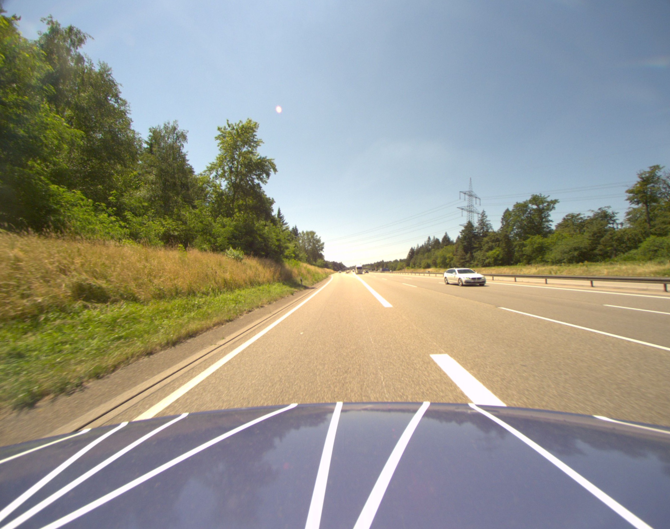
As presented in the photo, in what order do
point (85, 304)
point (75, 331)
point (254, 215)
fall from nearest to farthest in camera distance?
point (75, 331) < point (85, 304) < point (254, 215)

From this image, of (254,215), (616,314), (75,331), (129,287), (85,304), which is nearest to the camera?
(75,331)

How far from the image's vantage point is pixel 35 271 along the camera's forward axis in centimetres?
572

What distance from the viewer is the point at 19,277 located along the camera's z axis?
5.49m

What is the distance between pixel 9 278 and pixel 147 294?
8.62 ft

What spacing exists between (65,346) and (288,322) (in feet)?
16.3

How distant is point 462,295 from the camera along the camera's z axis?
14744mm

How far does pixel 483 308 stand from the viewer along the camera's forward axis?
32.6 ft

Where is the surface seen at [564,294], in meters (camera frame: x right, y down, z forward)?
(12.42, 1.64, 13.59)

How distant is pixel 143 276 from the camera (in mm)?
8443

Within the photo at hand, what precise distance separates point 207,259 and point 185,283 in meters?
4.99

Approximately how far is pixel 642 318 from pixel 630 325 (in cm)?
129

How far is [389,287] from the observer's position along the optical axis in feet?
73.1

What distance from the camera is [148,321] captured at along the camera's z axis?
6.50 metres

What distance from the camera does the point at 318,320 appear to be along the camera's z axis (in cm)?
861

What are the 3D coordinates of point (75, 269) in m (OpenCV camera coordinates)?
(-6.36, 0.14, 6.41)

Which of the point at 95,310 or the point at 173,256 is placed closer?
the point at 95,310

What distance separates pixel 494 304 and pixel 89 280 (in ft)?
45.4

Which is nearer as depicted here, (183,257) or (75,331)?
(75,331)

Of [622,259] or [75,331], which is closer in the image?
[75,331]

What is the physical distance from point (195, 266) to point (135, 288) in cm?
449

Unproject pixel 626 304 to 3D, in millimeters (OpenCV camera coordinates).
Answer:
(11513, 1585, 9885)

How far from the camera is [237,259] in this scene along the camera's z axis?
702 inches
